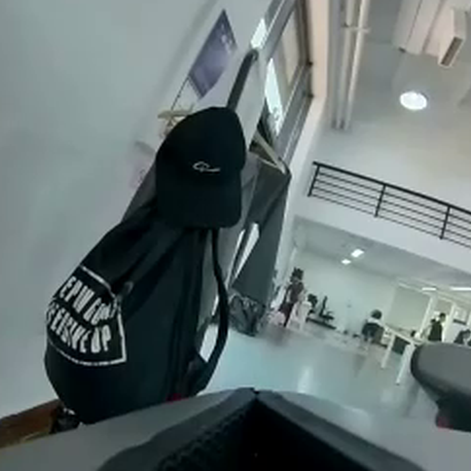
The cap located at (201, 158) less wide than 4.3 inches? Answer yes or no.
no
